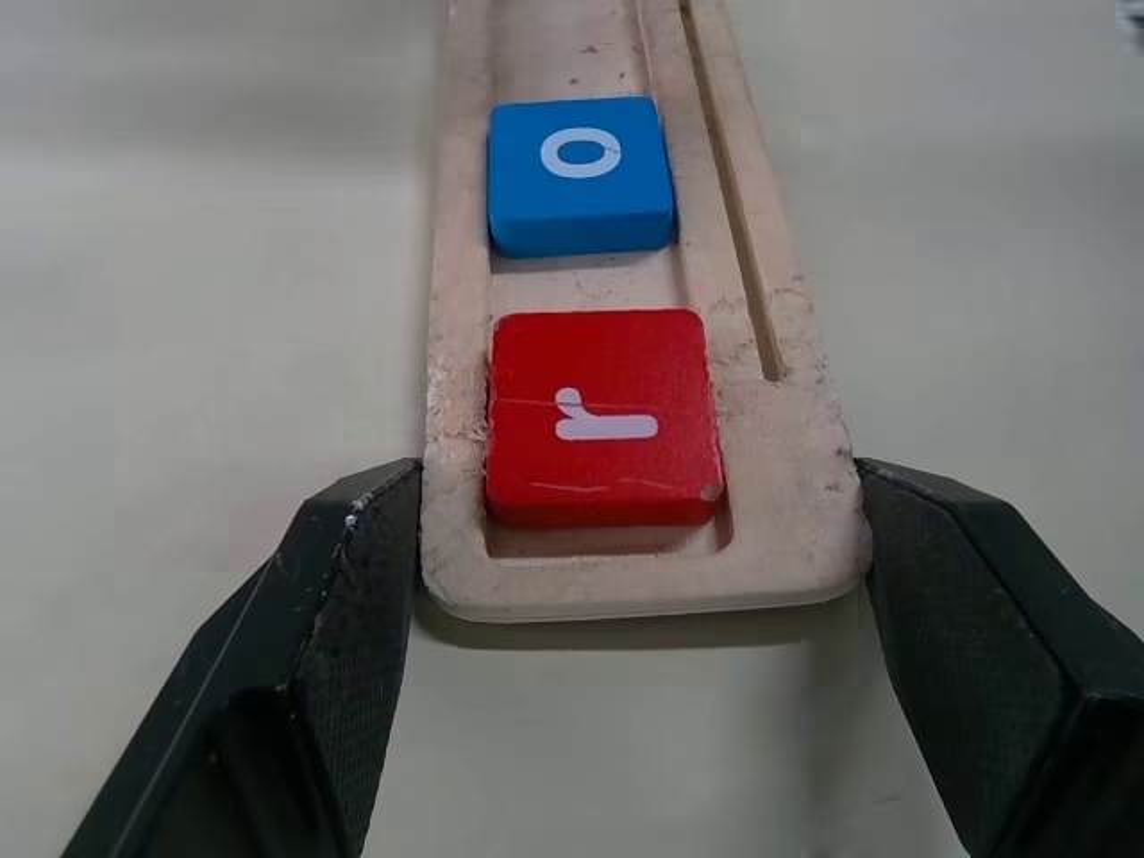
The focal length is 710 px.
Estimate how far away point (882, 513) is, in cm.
9.1
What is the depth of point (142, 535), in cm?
9.2
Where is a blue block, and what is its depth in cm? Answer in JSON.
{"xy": [578, 168], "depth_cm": 12.3}
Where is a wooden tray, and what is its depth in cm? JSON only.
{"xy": [789, 537], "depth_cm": 9.3}
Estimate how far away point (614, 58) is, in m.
0.144
